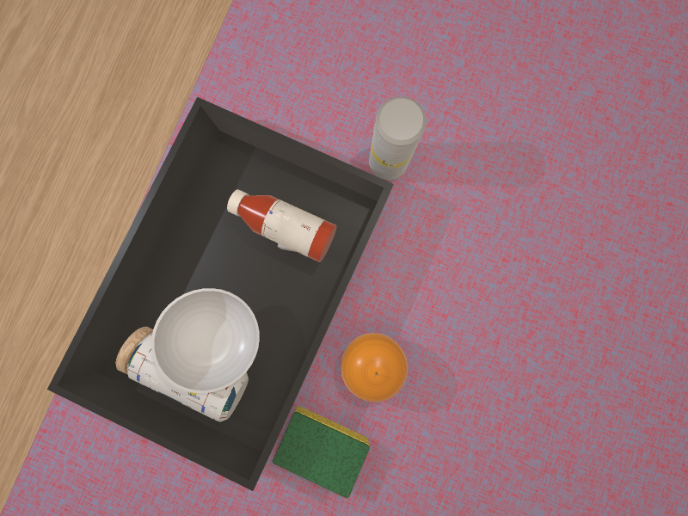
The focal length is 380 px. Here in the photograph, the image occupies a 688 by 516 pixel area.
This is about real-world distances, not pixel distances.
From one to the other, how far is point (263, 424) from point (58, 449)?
0.890 feet

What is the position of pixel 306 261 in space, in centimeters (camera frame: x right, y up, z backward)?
(-5.0, -0.5, -51.6)

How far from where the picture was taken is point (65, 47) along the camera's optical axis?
5.009 ft

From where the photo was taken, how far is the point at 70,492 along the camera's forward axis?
0.495 meters

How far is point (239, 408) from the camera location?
0.500 meters

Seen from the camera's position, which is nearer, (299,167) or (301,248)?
(301,248)

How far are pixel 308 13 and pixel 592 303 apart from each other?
565mm

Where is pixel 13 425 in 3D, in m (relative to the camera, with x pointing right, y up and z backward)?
(-1.205, -0.610, -1.396)

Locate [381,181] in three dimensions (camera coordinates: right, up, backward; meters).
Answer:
(0.044, 0.091, -0.452)

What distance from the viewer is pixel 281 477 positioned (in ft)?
1.622

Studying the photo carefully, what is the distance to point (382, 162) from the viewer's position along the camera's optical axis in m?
0.462

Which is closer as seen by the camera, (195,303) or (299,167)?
(195,303)

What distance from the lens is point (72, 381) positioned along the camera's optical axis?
457 millimetres

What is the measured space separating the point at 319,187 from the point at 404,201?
0.118 m

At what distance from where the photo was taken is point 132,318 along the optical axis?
51.2 cm

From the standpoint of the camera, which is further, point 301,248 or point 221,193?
point 221,193

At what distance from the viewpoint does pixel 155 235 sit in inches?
19.36

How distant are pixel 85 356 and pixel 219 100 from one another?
37.6 centimetres

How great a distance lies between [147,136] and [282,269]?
128.6cm

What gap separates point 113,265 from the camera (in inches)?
17.55

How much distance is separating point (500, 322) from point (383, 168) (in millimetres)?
255
